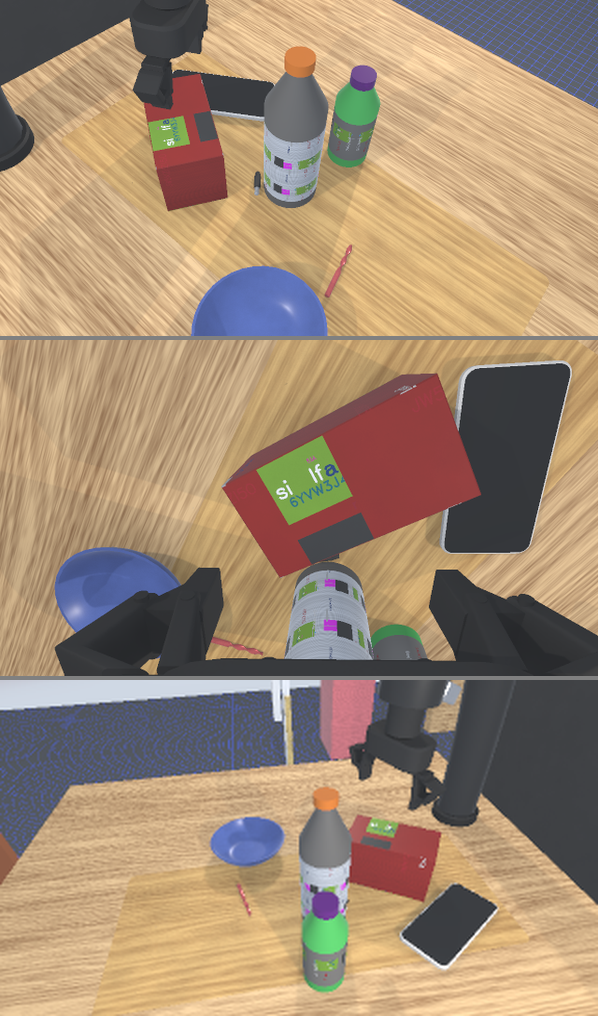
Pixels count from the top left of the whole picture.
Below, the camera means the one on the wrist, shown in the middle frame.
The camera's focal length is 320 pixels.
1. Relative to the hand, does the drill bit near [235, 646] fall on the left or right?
Left
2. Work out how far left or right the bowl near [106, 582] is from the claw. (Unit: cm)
Left by 21.8 cm
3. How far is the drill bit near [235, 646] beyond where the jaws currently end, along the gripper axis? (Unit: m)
~0.168 m
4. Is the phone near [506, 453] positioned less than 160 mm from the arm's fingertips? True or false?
False
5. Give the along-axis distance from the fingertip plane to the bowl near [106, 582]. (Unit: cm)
~17.9 cm
